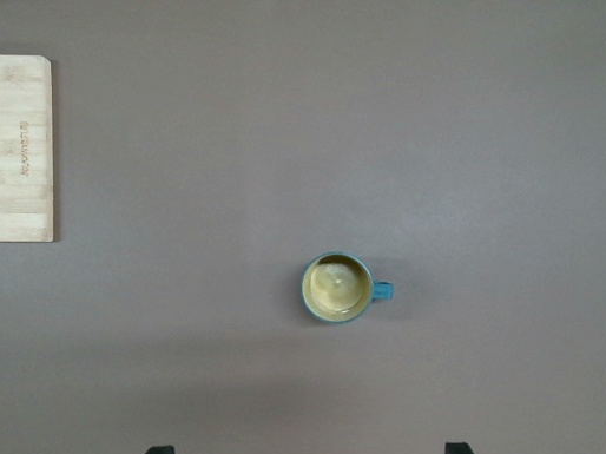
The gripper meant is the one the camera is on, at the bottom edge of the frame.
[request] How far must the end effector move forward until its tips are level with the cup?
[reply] approx. 0.438 m
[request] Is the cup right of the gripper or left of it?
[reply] right
